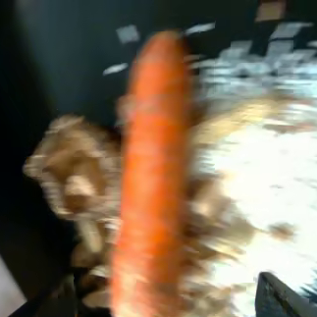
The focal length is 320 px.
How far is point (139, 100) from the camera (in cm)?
12.1
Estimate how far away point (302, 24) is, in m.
0.125
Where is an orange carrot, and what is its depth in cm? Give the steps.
Position in the image: (153, 177)
Edges: (122, 185), (186, 190)
Apparent span = √((186 - 122)² + (190 - 185)²) = 64 px
Physical span ≈ 2.5 cm
Distance = focal length · physical span / apparent span = 320 · 2.5 / 64 = 12.5 cm
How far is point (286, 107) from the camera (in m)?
0.133
